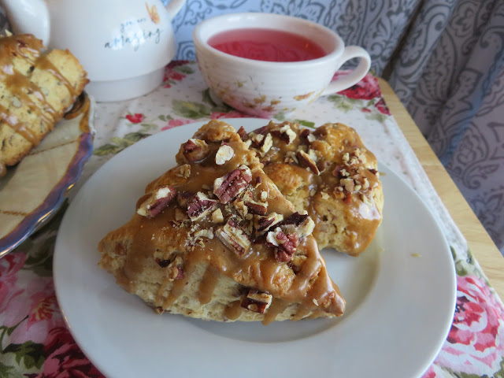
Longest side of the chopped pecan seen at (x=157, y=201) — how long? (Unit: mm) It comes to about 20 millimeters.
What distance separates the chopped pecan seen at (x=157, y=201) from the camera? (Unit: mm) Its depth is about 255 millimeters.
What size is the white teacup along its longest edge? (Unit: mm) Estimated 116 millimeters.
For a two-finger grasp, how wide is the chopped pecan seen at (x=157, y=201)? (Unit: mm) Something like 9 millimeters.
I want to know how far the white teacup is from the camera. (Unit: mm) It's 358 millimeters away.
